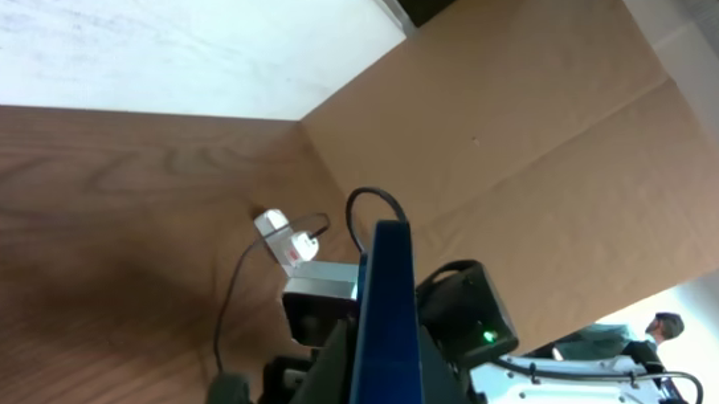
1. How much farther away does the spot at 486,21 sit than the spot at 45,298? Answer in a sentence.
The spot at 486,21 sits 54.9 centimetres further back.
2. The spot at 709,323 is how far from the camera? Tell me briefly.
Looks like 303.8 centimetres.
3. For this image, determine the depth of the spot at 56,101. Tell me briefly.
Maybe 50.9 centimetres.
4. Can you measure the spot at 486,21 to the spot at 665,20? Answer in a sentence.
It comes to 280.7 centimetres.
